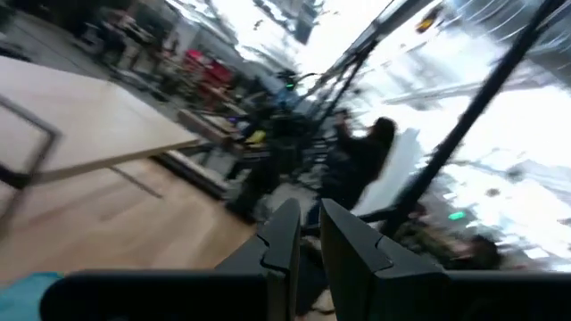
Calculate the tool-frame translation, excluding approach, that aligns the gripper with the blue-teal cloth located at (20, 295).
8.9in left / 4.9in down.
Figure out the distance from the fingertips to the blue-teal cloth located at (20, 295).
~10.7in.
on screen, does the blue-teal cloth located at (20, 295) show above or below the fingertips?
Below.
